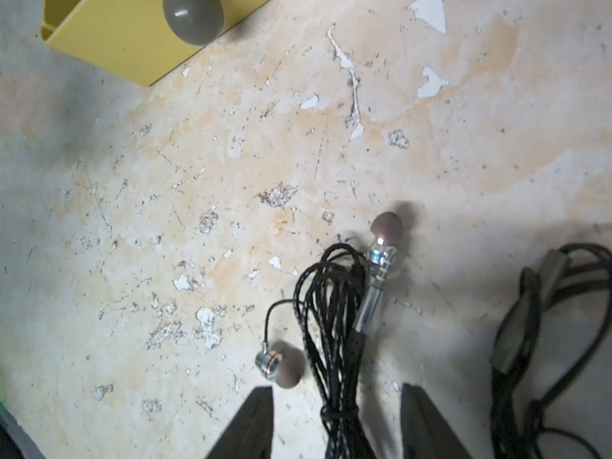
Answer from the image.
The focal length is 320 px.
Operator: Would the grey ball knob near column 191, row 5 get closer to the centre if the camera's view shifted right?
Robot: No
Operator: If the camera rolled a half turn around its lens axis, which side of the image would the grey ball knob be on, left or right?
Robot: Right
